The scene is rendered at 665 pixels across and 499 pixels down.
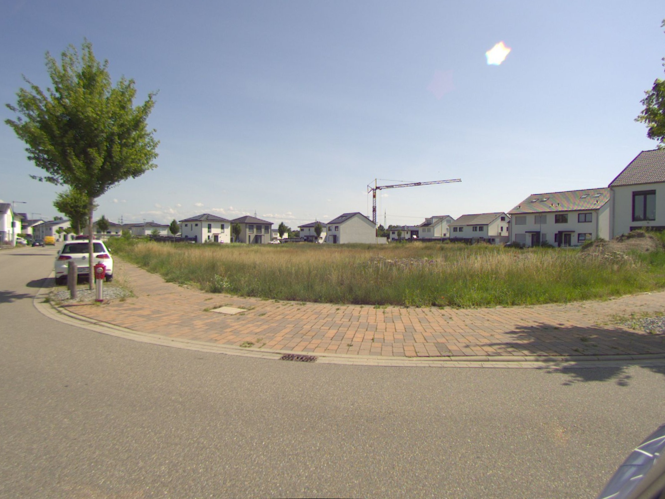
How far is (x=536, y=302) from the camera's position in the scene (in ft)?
31.4

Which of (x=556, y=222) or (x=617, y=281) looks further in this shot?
(x=556, y=222)

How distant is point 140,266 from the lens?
20141 mm

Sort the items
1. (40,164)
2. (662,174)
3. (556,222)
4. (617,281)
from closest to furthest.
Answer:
1. (40,164)
2. (617,281)
3. (662,174)
4. (556,222)

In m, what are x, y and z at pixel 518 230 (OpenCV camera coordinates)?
(31.33, -2.98, 70.89)

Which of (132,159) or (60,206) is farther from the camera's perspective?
(60,206)

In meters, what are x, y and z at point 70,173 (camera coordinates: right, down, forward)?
(-6.74, -1.88, 10.35)

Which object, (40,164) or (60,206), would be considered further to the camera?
(60,206)

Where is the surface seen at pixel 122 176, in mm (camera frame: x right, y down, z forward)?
(-5696, -1902, 10970)

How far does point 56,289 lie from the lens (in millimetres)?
12131

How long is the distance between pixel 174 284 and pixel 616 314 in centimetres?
1162

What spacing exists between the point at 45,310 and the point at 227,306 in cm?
403

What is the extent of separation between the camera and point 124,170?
1166cm

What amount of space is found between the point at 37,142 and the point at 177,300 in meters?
5.48

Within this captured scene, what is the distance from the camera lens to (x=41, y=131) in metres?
10.3

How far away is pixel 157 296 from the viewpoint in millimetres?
10556

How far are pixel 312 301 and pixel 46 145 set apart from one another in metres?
7.49

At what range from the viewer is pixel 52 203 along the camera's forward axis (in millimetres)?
34601

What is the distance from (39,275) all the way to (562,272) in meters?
19.4

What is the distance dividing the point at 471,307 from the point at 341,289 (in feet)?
9.60

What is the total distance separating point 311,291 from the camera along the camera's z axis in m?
9.94

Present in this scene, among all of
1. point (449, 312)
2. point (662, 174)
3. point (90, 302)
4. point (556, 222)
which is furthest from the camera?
point (556, 222)

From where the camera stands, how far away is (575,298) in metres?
10.2
